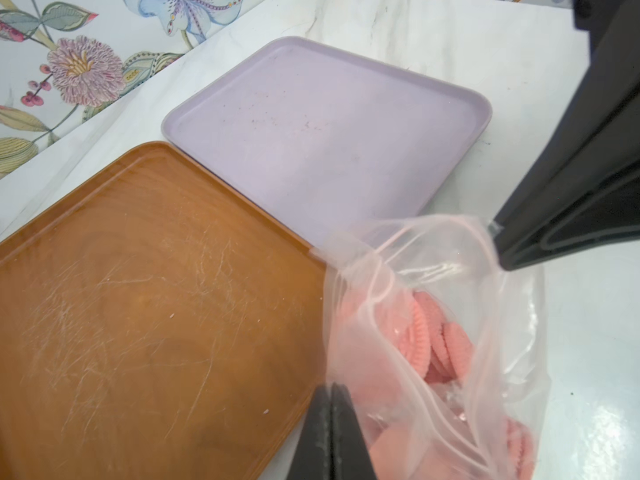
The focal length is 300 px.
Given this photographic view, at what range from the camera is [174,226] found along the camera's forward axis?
273 mm

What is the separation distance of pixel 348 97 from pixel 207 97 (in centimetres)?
17.9

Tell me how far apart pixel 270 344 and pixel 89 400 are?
0.406 feet

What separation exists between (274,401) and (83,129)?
41.6 centimetres

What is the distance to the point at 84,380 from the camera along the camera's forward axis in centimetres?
21.3

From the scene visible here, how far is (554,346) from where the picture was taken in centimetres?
17.4

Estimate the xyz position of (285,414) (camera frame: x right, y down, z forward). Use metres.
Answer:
(-0.020, 0.097, 0.180)

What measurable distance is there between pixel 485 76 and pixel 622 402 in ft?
0.98

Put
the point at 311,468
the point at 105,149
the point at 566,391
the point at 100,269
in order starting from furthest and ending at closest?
the point at 105,149 → the point at 100,269 → the point at 566,391 → the point at 311,468

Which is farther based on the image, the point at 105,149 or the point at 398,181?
the point at 105,149

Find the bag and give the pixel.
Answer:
(417, 262)

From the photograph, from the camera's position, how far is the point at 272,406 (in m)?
0.18

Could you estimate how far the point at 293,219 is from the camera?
0.25 metres

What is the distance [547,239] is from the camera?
0.09 metres

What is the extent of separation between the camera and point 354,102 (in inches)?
12.67

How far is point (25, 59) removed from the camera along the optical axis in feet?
1.21

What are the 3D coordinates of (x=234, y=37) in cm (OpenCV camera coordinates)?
(-13.3, -29.5, 46.5)

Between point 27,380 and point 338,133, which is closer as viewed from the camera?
point 27,380
